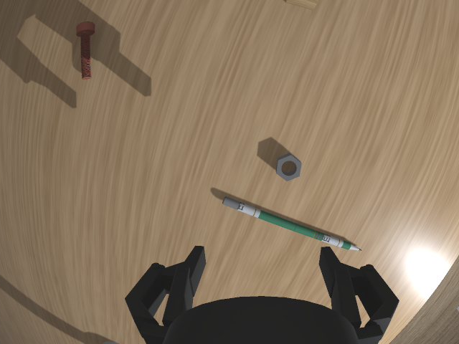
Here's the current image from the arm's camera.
To be aimed dead at the nut, I should move in my camera view up.
Aligning the TCP with the nut requires a shift to the right.
In this image, the depth of the spot at pixel column 137, row 64 is roughly 181mm.
For the fingertips to be even with the spot at pixel column 54, row 13, the arm must advance 72mm.
Along the tool axis, the bolt sits beyond the tool tip by 60mm.
Measured left/right from the fingertips, the pen sits 22mm right.
